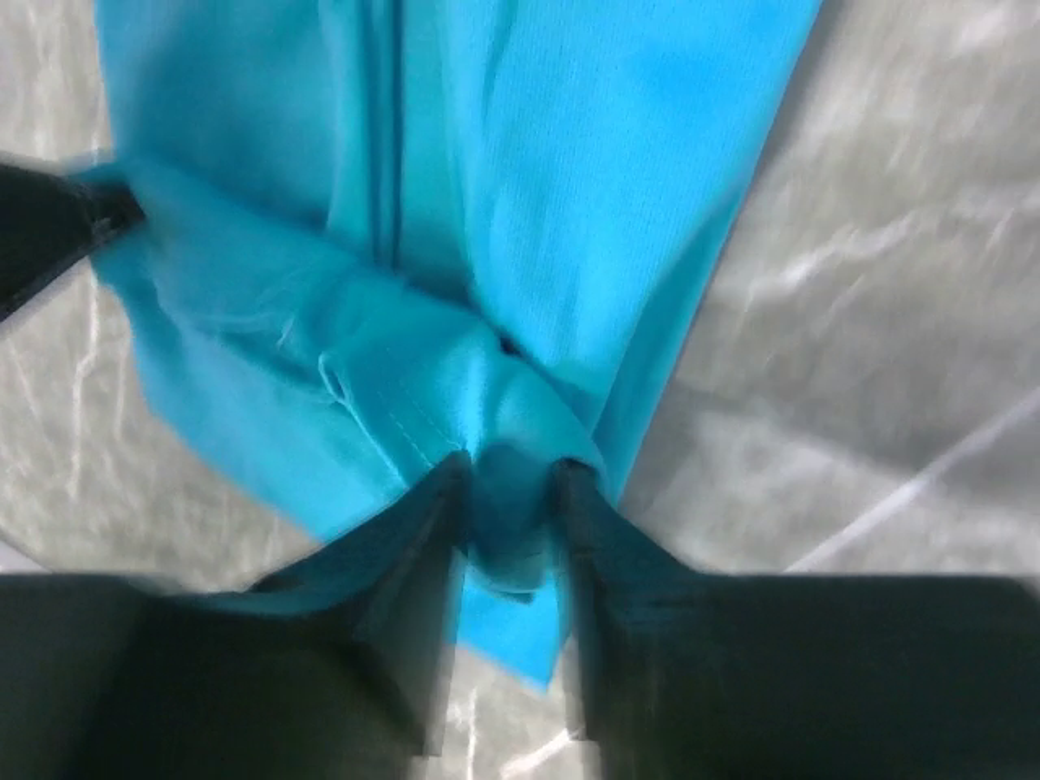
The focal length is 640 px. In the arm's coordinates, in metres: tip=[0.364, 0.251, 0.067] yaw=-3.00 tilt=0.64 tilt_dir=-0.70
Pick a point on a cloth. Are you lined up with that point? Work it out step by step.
Cloth: at (434, 234)
Going straight down, the gripper lands at: (510, 466)
Offset right in the image ≈ -0.045 m
Offset up in the image ≈ 0.044 m
Image right, in the arm's axes = (cos(yaw), sin(yaw)) = (cos(-3.00), sin(-3.00)) = (-0.990, -0.141)
Image up, in the arm's axes = (-sin(yaw), cos(yaw)) = (0.141, -0.990)
Move = offset right · image right + offset up · image up = -0.045 · (-0.990, -0.141) + 0.044 · (0.141, -0.990) = (0.051, -0.037) m
New position = tip + move = (0.364, 0.251) + (0.051, -0.037) = (0.415, 0.214) m
Distance to move = √(0.051² + (-0.037)²) = 0.063 m
Lined up (within 0.02 m)? 0.063 ≥ 0.02, so no
